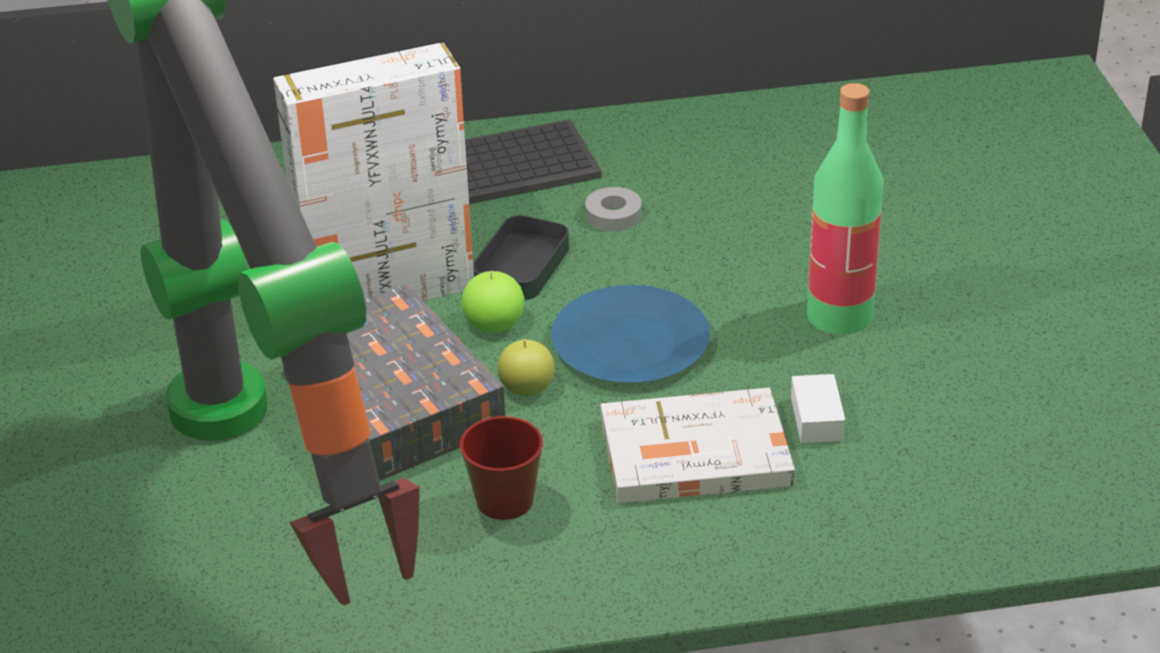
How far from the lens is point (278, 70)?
8.836ft

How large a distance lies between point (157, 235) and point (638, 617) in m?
0.883

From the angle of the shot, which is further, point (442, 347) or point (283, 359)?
point (442, 347)

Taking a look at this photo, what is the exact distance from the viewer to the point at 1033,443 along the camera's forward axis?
2246mm

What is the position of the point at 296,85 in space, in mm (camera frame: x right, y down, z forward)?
(-308, -261, 2281)

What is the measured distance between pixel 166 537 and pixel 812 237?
78.2 cm

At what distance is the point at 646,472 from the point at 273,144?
83.1cm

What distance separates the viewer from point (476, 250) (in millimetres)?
2551

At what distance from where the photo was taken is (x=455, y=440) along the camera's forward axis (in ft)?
7.385

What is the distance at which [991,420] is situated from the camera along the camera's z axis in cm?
227.8

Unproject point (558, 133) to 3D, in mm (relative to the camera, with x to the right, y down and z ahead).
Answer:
(-29, -250, 2730)

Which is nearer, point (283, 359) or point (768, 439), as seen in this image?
point (283, 359)

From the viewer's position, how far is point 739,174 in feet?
8.759

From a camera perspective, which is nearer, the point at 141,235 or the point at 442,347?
the point at 442,347

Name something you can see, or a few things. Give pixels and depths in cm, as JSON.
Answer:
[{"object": "box", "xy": [417, 382], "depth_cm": 225.5}]

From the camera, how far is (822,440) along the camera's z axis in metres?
2.255

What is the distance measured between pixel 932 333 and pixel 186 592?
0.891 m

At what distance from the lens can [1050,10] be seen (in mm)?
2831
